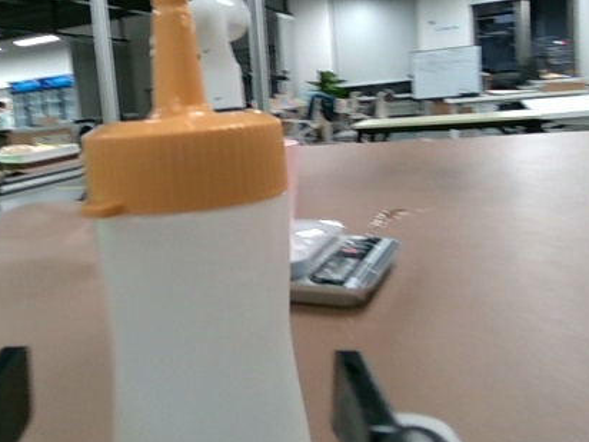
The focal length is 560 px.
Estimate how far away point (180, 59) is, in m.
0.131
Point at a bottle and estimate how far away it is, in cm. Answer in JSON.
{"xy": [187, 202], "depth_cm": 11.8}
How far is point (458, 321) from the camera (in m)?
0.379
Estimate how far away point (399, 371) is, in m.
0.318
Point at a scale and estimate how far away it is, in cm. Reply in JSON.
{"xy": [340, 268], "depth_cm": 44.8}
